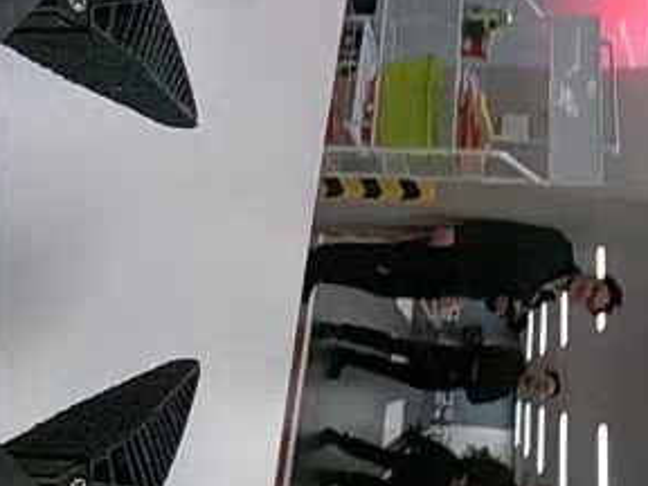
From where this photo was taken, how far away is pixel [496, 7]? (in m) Around 1.716 metres.
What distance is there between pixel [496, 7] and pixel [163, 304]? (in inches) Around 71.4 inches.
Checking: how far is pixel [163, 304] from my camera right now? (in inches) Around 12.8 inches.
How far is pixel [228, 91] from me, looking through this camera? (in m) Around 0.389 metres.
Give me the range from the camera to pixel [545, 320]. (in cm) Around 974.2 centimetres.
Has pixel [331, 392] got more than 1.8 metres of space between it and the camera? Yes.
